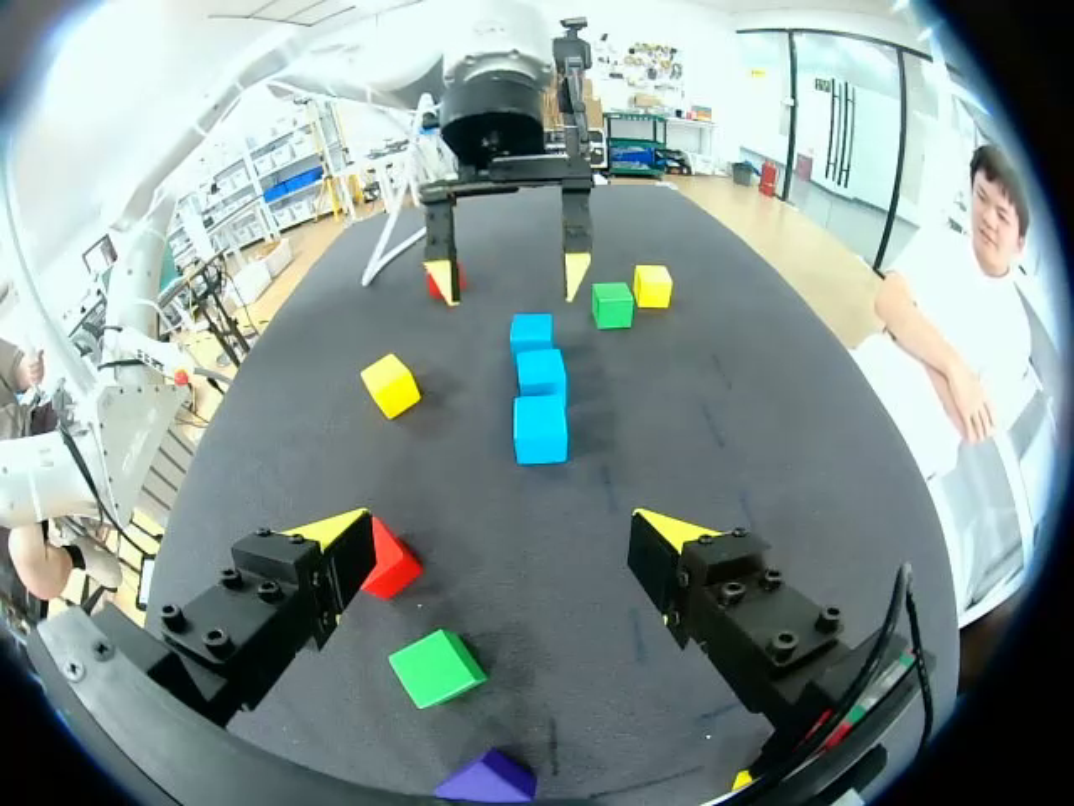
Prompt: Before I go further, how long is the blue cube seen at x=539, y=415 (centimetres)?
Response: 4.1

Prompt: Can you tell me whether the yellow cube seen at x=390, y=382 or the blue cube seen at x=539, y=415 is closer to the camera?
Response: blue cube

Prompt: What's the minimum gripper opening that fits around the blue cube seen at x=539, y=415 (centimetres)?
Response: 2.9

